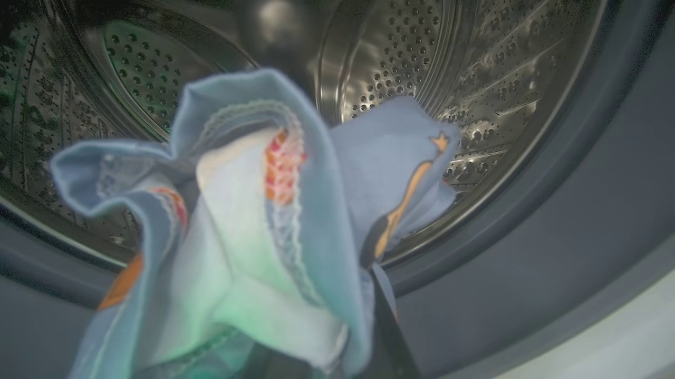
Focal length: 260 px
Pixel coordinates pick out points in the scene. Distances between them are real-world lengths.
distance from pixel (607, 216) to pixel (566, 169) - 3.8 cm
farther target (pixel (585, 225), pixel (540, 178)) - pixel (540, 178)
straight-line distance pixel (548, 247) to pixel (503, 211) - 4.0 cm
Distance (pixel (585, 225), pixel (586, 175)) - 2.7 cm
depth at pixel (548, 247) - 14.3 cm
